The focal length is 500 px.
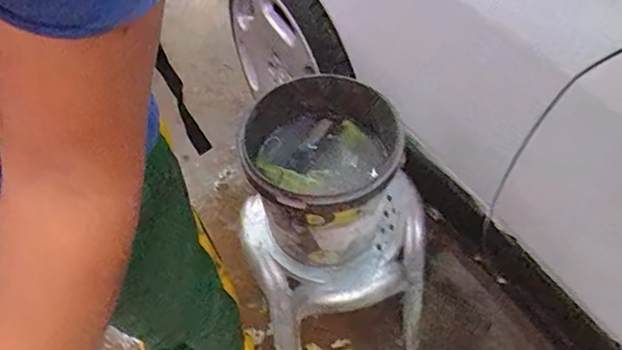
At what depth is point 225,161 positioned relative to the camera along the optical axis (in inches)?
56.70

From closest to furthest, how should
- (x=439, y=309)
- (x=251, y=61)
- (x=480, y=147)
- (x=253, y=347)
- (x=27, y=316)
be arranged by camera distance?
(x=27, y=316) → (x=480, y=147) → (x=253, y=347) → (x=439, y=309) → (x=251, y=61)

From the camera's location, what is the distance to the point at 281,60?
1.208 meters

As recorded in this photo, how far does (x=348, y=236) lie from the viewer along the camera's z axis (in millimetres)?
745

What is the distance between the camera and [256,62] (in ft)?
4.485

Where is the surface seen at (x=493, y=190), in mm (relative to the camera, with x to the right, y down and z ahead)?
(286, 24, 793)

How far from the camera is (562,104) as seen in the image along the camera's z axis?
68.6cm

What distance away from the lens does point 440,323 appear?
119.9 cm

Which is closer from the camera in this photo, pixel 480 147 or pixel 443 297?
pixel 480 147

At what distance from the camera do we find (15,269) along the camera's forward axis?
341 millimetres

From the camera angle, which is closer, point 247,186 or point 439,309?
point 439,309

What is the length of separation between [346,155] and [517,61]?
28.2 cm

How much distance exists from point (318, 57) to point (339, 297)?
49.7cm

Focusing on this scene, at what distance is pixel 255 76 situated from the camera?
1414mm

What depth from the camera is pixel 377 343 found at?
1170 mm

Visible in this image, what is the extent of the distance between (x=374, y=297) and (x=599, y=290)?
0.324 meters

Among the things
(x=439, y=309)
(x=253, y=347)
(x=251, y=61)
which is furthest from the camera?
(x=251, y=61)

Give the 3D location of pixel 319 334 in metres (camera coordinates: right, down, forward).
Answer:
(0.020, 0.371, 1.176)

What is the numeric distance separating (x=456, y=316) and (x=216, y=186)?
0.720 meters

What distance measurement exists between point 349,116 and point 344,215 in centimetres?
17.8

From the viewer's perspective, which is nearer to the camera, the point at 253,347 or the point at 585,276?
the point at 585,276

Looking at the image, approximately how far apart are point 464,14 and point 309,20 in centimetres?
37.0

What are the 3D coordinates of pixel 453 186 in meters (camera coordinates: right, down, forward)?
(0.248, 0.020, 0.876)
